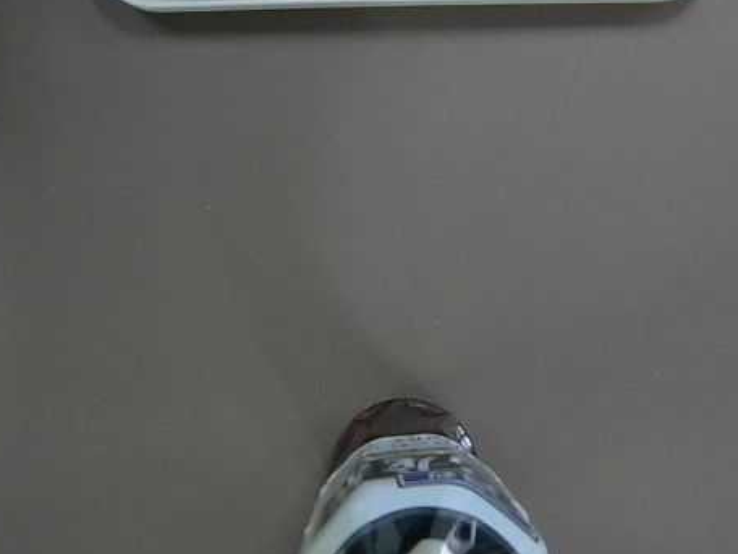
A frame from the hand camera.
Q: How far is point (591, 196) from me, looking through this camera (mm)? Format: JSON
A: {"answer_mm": 357}
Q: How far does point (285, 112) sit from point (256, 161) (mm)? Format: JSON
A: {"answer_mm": 28}
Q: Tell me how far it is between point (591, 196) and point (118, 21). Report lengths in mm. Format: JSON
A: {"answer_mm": 248}
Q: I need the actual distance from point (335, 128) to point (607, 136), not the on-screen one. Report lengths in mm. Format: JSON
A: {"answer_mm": 131}
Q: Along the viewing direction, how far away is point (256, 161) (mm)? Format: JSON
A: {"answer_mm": 363}
